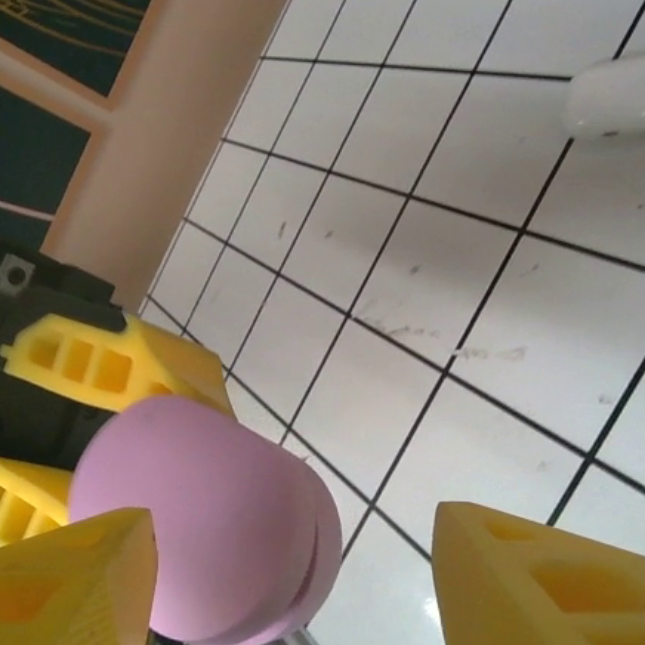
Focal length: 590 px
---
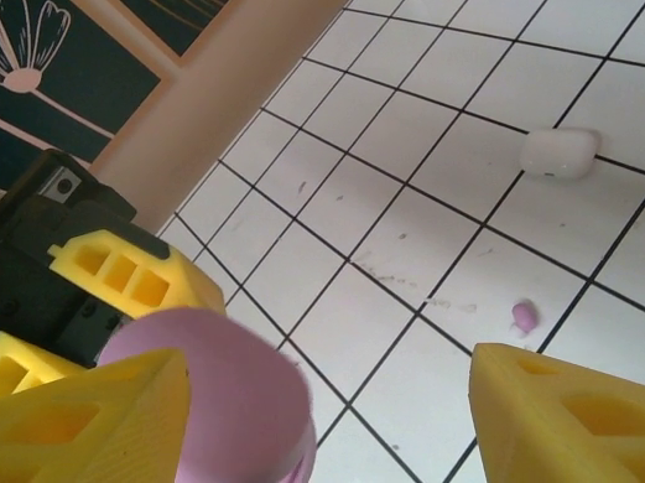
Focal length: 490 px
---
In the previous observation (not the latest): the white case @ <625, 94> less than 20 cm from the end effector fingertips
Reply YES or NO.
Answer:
NO
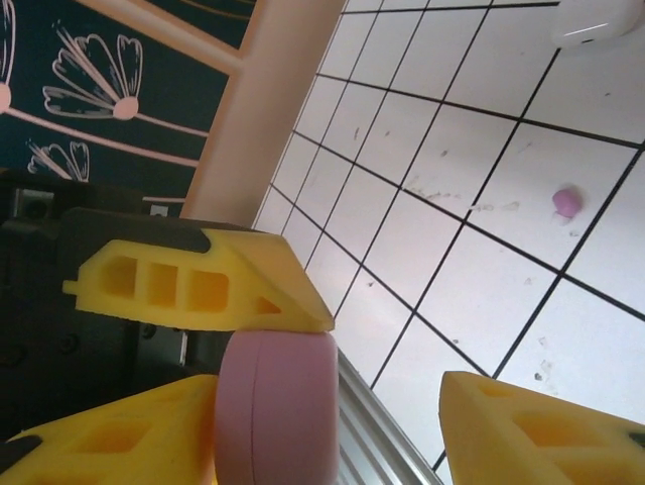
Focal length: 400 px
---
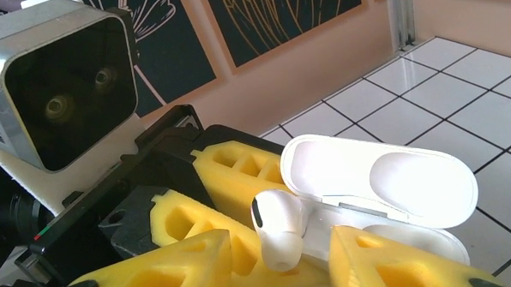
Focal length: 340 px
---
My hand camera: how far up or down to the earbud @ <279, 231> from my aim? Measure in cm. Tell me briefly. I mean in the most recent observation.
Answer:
You need 0.6 cm up.
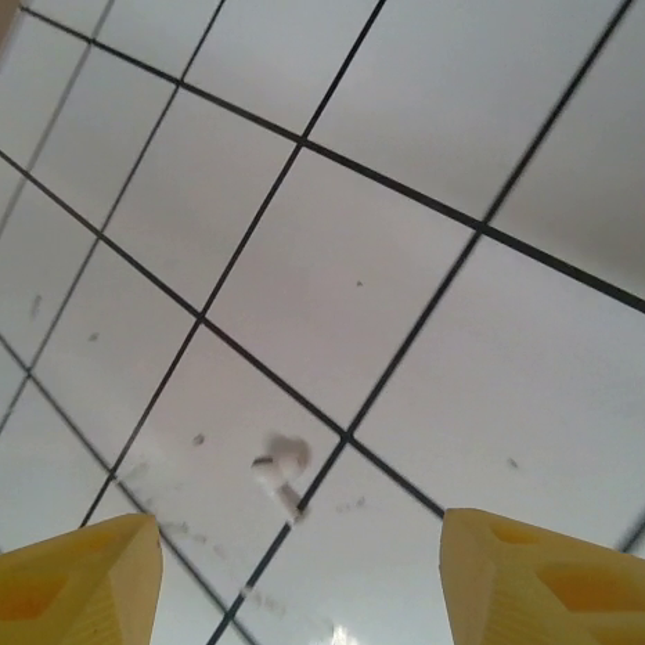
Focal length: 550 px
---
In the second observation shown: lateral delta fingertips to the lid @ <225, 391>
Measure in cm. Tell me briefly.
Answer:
Should be 2.5 cm left.
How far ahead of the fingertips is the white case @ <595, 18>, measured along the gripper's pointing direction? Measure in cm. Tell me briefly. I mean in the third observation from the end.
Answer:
27.3 cm or so.
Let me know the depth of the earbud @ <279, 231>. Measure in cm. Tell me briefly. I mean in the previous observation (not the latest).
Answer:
I'd say 8.9 cm.
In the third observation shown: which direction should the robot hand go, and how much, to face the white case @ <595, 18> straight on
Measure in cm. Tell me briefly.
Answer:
The move is 20.1 cm right and 9.3 cm up.
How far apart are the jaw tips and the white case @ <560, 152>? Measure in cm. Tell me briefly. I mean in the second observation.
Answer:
The gap is 39.1 cm.
